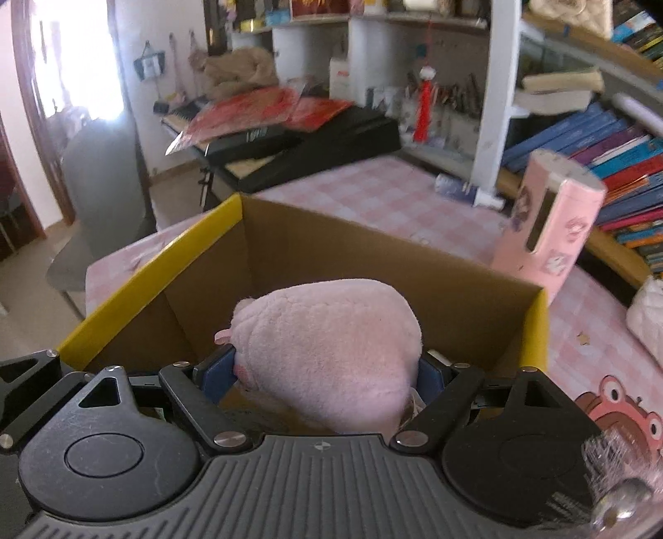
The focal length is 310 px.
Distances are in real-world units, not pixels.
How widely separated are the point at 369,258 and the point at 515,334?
0.115 metres

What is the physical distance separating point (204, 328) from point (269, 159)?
1.280ft

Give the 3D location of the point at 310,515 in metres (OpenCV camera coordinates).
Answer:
(-0.002, 0.038, 0.038)

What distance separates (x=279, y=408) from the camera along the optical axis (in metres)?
0.117

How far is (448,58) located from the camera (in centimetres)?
60.4

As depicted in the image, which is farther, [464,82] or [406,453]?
[464,82]

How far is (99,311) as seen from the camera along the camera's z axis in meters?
0.148

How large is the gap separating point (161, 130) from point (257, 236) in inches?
93.60

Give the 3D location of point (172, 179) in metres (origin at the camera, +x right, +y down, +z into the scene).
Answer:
(-1.195, -0.776, 2.209)

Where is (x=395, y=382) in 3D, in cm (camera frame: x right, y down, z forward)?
(2.8, 4.0, 10.9)

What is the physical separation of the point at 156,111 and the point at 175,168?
53.0 cm

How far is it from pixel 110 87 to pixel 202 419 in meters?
2.587

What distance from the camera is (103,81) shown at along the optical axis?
1516 mm

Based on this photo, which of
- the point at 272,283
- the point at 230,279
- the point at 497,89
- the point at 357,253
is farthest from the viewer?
the point at 497,89

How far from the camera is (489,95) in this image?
347 millimetres

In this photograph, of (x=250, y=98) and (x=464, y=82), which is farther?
(x=250, y=98)

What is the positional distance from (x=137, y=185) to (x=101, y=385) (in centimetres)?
106.7

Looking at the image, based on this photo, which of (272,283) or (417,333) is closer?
(417,333)

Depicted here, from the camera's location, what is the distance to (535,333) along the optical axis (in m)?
0.139

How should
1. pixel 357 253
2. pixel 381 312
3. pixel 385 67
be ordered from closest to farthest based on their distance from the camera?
1. pixel 381 312
2. pixel 357 253
3. pixel 385 67

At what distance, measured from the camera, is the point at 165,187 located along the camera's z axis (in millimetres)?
2120

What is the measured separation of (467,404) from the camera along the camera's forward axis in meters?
0.068

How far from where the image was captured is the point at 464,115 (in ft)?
1.803
